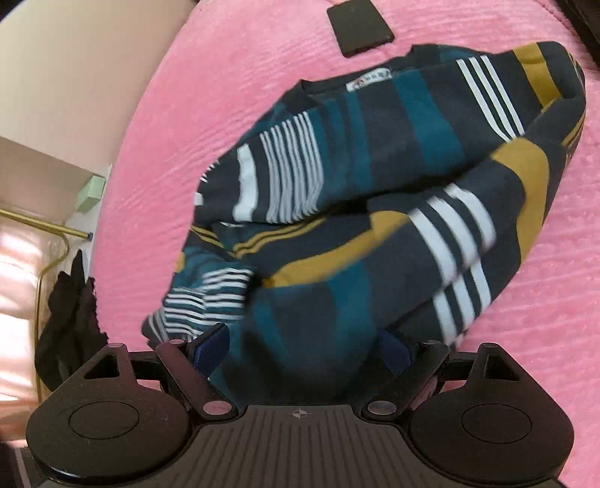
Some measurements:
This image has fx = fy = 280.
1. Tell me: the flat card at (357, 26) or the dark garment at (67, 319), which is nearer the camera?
The flat card
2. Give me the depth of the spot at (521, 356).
Approx. 5.3in
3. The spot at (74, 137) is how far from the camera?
Approx. 20.0in
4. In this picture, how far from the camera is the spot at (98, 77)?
Approx. 20.3in
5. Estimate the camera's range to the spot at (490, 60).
Approx. 6.2in
